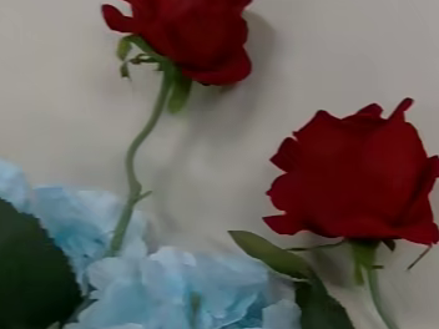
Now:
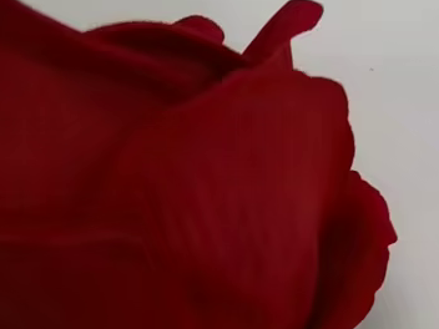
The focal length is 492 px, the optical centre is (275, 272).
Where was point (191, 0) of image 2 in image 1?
[376, 86]
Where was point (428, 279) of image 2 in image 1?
out of view
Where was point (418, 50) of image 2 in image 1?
out of view
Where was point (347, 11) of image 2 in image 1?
out of view
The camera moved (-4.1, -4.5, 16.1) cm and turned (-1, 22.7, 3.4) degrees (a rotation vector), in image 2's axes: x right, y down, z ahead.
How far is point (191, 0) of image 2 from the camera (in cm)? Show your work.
In image 1: (376, 86)
Lens distortion: small
With the camera's turn undone = (376, 86) rotated by (1, -22.7, -3.4) degrees = (167, 76)
Disparity in y = 76 - 0 = 76 px
Pixels from centre = 76 - 272 = -196 px
Depth = (focal length * move down - pixels from centre * move ahead) / disparity = (492 * (-4.5) - (-196) * 16.1) / 76 = (-2214 - (-3155.6)) / 76 = 941.6 / 76 = 12.4 cm
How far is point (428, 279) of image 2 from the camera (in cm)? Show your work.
In image 1: out of view, so can't triangulate
Estimated depth ≈ 12.5 cm
